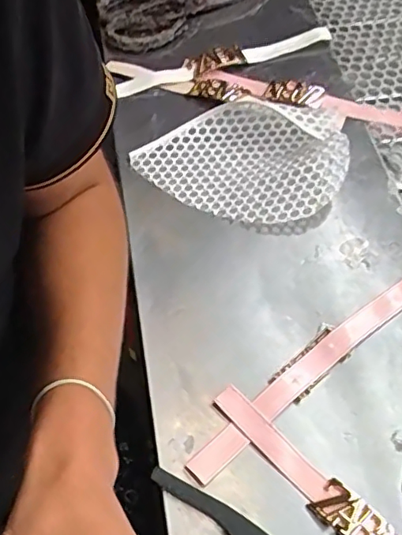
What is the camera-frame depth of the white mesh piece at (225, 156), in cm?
52.2
